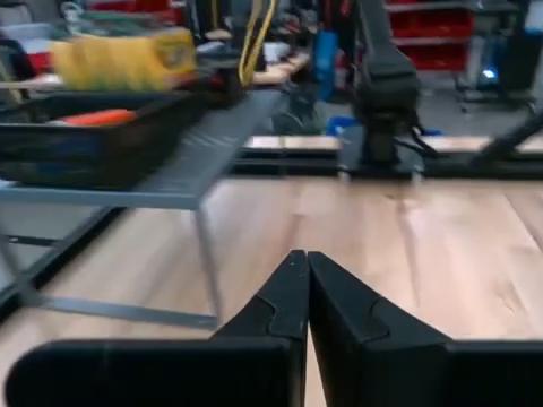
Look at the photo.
What's the z-distance of pixel (59, 42) from the camera? -> About 14.4 inches.
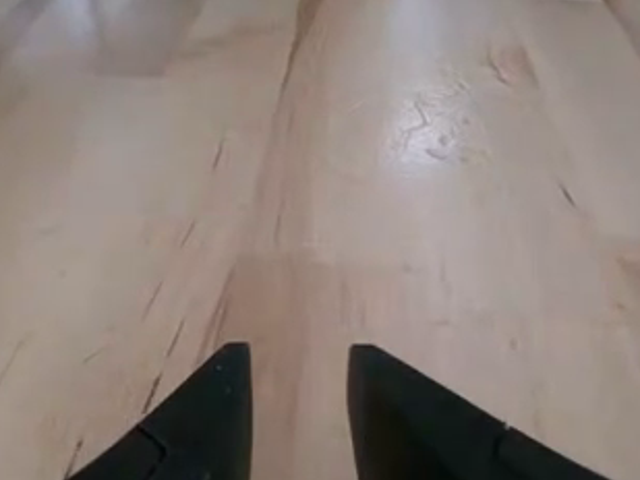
What's the z-distance of pixel (253, 183) from the camera? -> About 7.7 inches.
